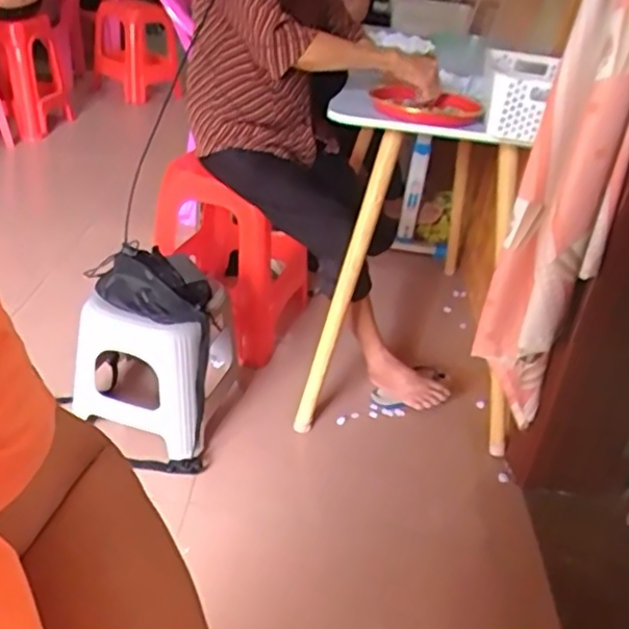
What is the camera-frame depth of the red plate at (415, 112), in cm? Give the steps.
Edges: (369, 95), (483, 115)
Physical size across the view ≈ 22.5 cm
Size in the image = sqrt((483 - 369)^2 + (115 - 95)^2) = 116 px
Focal length ≈ 670 px
Distance from the camera = focal length * physical size / size in the image = 670 * 22.5 / 116 = 130.0 cm
